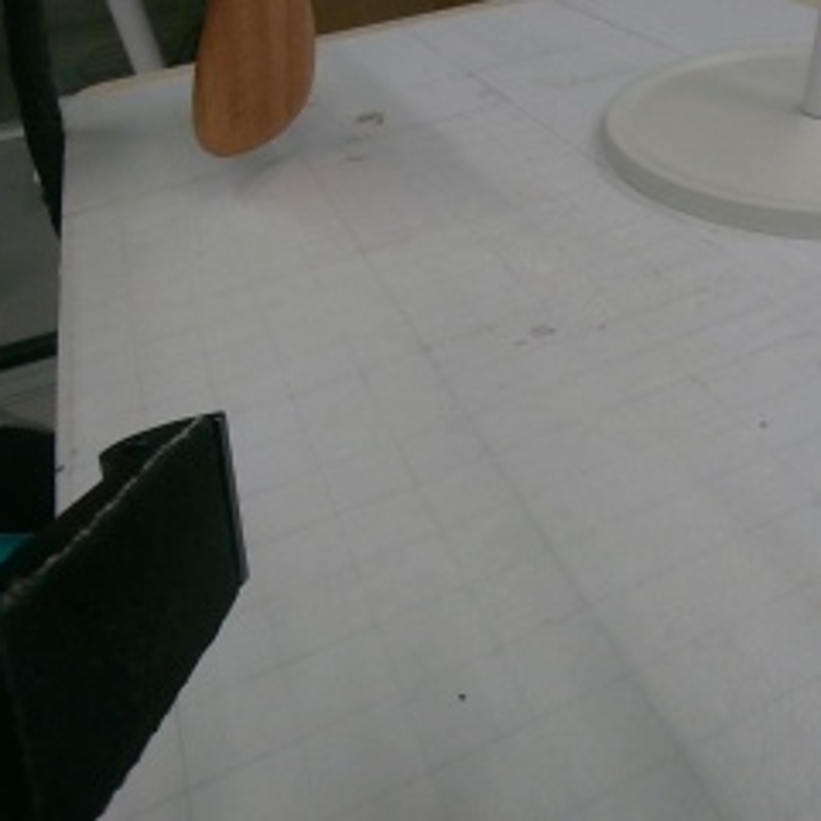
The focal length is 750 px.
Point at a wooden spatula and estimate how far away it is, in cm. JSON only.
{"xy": [237, 56], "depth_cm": 32.9}
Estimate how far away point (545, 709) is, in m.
0.16
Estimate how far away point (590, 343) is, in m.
0.25
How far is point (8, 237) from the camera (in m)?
1.84
